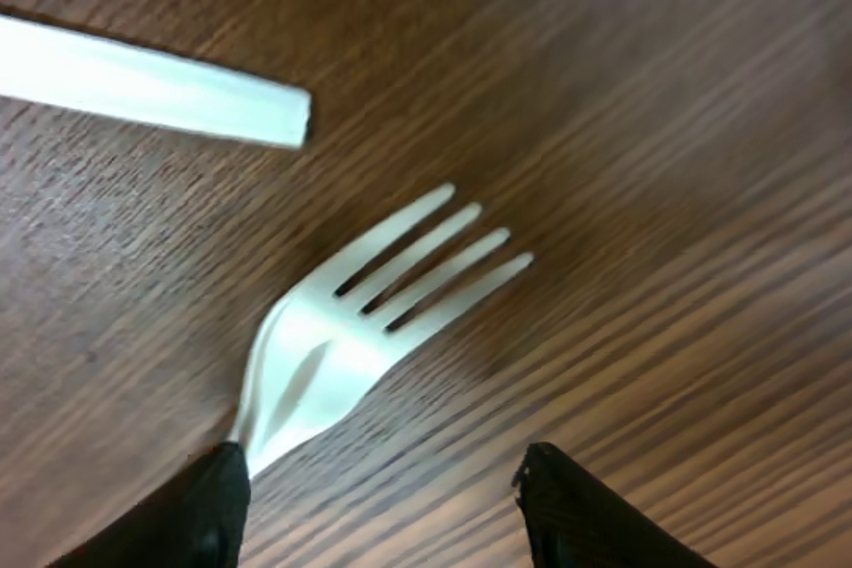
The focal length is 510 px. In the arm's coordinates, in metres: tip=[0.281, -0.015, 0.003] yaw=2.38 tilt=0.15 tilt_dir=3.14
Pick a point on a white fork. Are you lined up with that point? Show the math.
White fork: pixel (360, 333)
Spot straight below the gripper: (377, 416)
Error right in the image ~ -0.004 m
Error up in the image ~ 0.021 m
Image right, in the arm's axes = (cos(yaw), sin(yaw)) = (cos(2.38), sin(2.38)) = (-0.724, 0.690)
Image up, in the arm's axes = (-sin(yaw), cos(yaw)) = (-0.690, -0.724)
Move = error right * image right + error up * image up = -0.004 * (-0.724, 0.690) + 0.021 * (-0.690, -0.724) = (-0.012, -0.018) m
New position = tip + move = (0.281, -0.015) + (-0.012, -0.018) = (0.269, -0.033) m
Distance to move = sqrt((-0.012)**2 + (-0.018)**2) = 0.022 m
Lined up (within 0.02 m)? 0.022 >= 0.02, so no
